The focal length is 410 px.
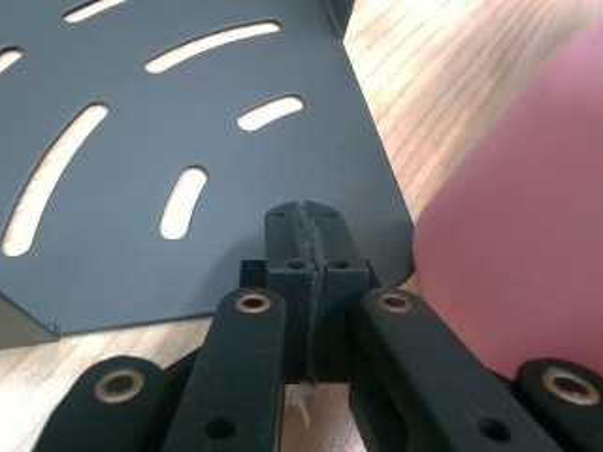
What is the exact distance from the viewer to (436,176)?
0.14 m

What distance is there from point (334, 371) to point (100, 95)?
11.4 cm

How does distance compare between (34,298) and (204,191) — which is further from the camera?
(204,191)

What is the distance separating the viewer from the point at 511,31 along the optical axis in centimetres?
18.7

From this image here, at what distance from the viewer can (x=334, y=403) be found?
88mm

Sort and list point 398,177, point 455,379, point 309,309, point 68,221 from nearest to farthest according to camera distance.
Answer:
point 455,379
point 309,309
point 68,221
point 398,177

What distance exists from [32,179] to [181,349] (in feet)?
0.22

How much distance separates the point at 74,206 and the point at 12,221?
1.7 centimetres

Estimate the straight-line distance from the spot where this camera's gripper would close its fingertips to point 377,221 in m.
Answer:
0.03

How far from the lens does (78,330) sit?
9.4cm

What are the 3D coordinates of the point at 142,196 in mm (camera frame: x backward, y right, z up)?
(-115, -46, 8)

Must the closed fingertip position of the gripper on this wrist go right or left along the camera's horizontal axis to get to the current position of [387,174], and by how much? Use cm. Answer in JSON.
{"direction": "right", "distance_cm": 2.9}

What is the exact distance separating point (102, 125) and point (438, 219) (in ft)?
0.34

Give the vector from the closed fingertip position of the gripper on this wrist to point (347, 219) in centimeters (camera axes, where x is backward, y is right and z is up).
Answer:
(-0.9, 1.5, 1.0)

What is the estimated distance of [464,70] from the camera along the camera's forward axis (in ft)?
0.55

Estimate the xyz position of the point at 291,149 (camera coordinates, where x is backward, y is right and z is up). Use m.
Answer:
(-0.132, -0.004, 0.025)

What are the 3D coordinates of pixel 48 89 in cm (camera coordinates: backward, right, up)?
(-12.7, -8.4, 4.5)

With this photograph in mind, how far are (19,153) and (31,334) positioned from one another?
6.0 cm

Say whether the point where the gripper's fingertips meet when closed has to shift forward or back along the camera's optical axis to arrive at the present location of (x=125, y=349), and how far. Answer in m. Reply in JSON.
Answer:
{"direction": "back", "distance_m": 0.018}

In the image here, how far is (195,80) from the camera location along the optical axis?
14.0 centimetres

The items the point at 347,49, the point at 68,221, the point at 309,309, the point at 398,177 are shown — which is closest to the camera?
the point at 309,309

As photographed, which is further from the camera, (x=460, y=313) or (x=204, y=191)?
(x=204, y=191)

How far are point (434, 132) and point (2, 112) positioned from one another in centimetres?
14.4

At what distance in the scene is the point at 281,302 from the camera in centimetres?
7.2

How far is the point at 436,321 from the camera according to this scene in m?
0.07

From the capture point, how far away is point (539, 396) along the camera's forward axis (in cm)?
5.8
